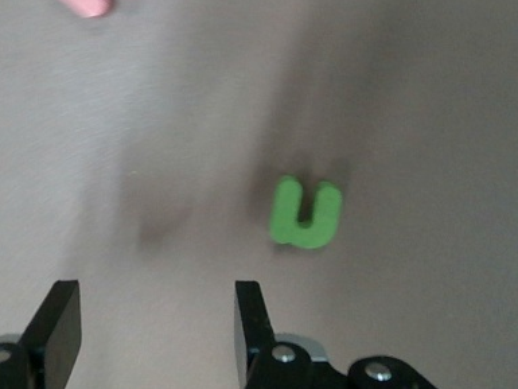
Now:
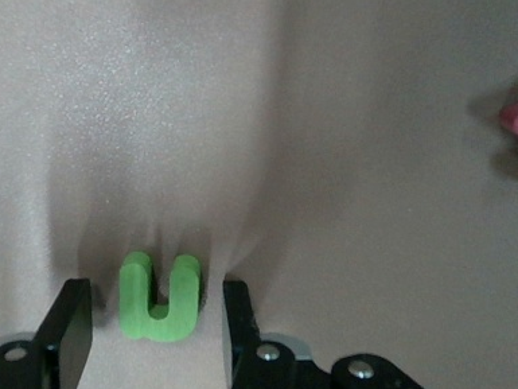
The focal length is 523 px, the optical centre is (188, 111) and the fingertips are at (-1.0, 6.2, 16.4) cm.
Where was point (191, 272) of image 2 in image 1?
[336, 192]
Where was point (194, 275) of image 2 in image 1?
[338, 195]
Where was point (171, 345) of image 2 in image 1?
[311, 251]
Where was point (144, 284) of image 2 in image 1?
[295, 199]
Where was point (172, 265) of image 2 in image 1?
[318, 187]
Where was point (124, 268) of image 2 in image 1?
[279, 185]
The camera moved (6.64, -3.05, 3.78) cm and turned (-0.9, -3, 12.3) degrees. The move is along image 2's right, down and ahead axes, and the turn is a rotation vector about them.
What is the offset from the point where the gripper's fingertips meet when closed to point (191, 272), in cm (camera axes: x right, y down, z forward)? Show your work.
Same point in image 1: (336, 192)
Lens distortion: small
Corrected for the turn = (336, 192) rotated by (0.9, 3, -12.3) degrees = (379, 148)
Parallax in x = 379 - 191 = 188 px
Pixels from centre = 379 - 188 = 191 px
Depth = (focal length * move right - pixels from centre * move ahead) / parallax = (523 * 6.64 - 191 * 3.78) / 188 = (3472.72 - 721.98) / 188 = 2750.74 / 188 = 14.6 cm
Right of the camera = (x - centre x) * depth / focal length = (191 - 188) * 14.6 / 523 = 0.1 cm
Down from the camera = (y - centre y) * depth / focal length = (272 - 111) * 14.6 / 523 = 4.5 cm
Offset = (right, down, depth) - fingertips = (0.1, 4.5, 14.6) - (-1.0, 6.2, 16.4) = (1.1, -1.7, -1.8) cm
Is that point where the fingertips would close? no
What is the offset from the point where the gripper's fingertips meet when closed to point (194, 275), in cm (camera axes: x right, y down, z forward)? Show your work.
Same point in image 1: (338, 195)
Lens distortion: small
Corrected for the turn = (338, 195) rotated by (0.9, 3, -12.3) degrees = (382, 151)
Parallax in x = 382 - 194 = 188 px
Pixels from centre = 382 - 188 = 194 px
Depth = (focal length * move right - pixels from centre * move ahead) / parallax = (523 * 6.64 - 194 * 3.78) / 188 = (3472.72 - 733.32) / 188 = 2739.4 / 188 = 14.6 cm
Right of the camera = (x - centre x) * depth / focal length = (194 - 188) * 14.6 / 523 = 0.2 cm
Down from the camera = (y - centre y) * depth / focal length = (275 - 111) * 14.6 / 523 = 4.6 cm
Offset = (right, down, depth) - fingertips = (0.2, 4.6, 14.6) - (-1.0, 6.2, 16.4) = (1.2, -1.6, -1.8) cm
Is that point where the fingertips would close? maybe
